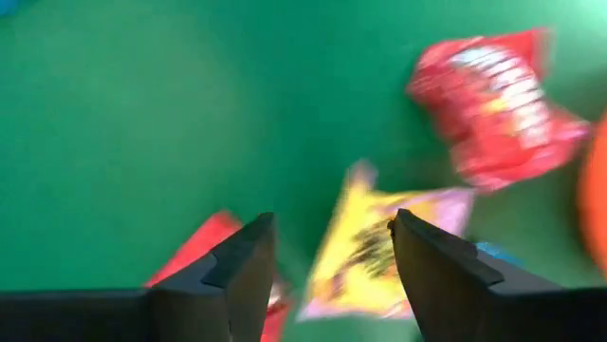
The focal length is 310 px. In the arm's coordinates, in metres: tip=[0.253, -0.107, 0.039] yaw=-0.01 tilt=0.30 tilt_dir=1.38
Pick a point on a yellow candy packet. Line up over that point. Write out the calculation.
Yellow candy packet: at (355, 286)
Going straight down, the gripper lands at: (324, 202)
Error right in the picture ~ 0.012 m
Error up in the picture ~ -0.035 m
Picture right, in the arm's axes = (cos(yaw), sin(yaw)) = (cos(-0.01), sin(-0.01)) = (1.000, -0.010)
Picture up, in the arm's axes = (-sin(yaw), cos(yaw)) = (0.010, 1.000)
Move = error right * picture right + error up * picture up = 0.012 * (1.000, -0.010) + (-0.035) * (0.010, 1.000) = (0.012, -0.035) m
Goal = tip + move = (0.253, -0.107) + (0.012, -0.035) = (0.265, -0.142) m
Length of the move = sqrt(0.012**2 + (-0.035)**2) = 0.037 m
Lined up before moving (within 0.02 m)? 0.037 >= 0.02, so no
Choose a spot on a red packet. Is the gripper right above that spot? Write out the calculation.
Red packet: at (513, 136)
Going straight down, the gripper lands at: (324, 202)
Error right in the picture ~ 0.074 m
Error up in the picture ~ 0.033 m
Picture right, in the arm's axes = (cos(yaw), sin(yaw)) = (cos(-0.01), sin(-0.01)) = (1.000, -0.010)
Picture up, in the arm's axes = (-sin(yaw), cos(yaw)) = (0.010, 1.000)
Move = error right * picture right + error up * picture up = 0.074 * (1.000, -0.010) + 0.033 * (0.010, 1.000) = (0.074, 0.032) m
Goal = tip + move = (0.253, -0.107) + (0.074, 0.032) = (0.327, -0.075) m
Length of the move = sqrt(0.074**2 + 0.032**2) = 0.081 m
Lined up (within 0.02 m)? 0.081 >= 0.02, so no
